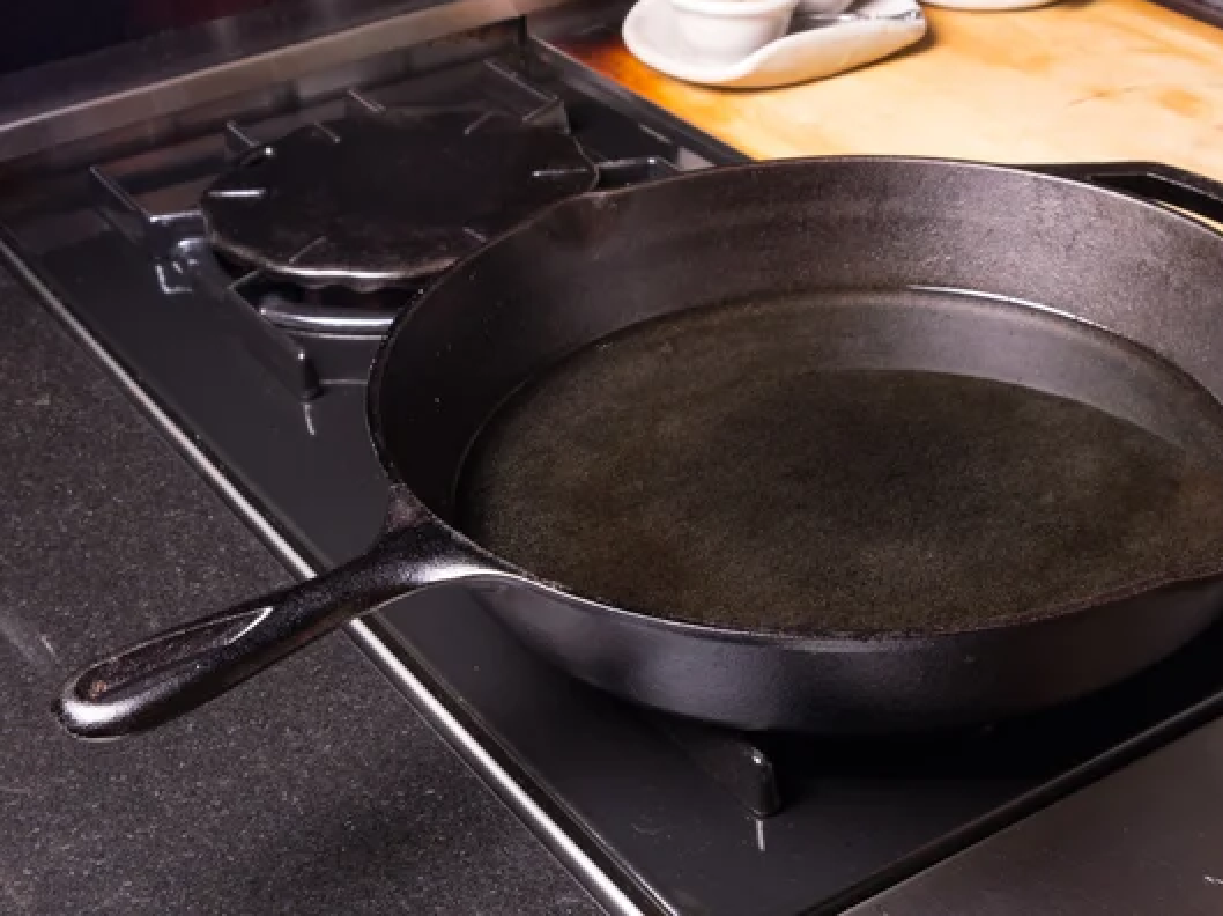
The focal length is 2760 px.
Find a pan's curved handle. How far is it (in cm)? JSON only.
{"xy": [250, 634], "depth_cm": 74.5}
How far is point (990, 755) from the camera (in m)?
0.82
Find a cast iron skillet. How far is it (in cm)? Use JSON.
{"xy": [826, 445], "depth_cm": 94.4}
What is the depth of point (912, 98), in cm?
119.0
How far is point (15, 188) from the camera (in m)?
1.15
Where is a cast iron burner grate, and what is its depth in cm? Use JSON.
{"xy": [373, 292], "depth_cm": 102.6}
